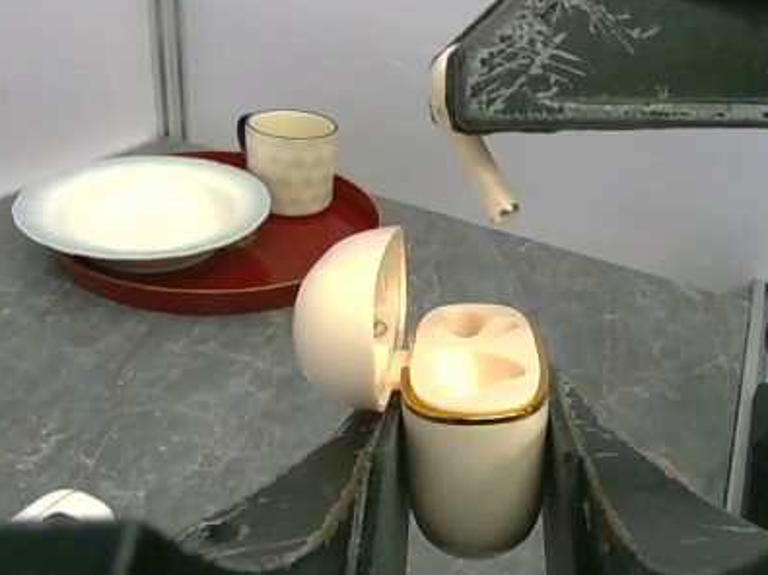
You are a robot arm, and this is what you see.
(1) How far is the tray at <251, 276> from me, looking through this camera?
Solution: 656 mm
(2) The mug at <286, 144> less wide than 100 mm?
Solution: Yes
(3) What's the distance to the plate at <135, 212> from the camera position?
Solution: 696 mm
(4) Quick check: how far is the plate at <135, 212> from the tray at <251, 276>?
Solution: 141 mm
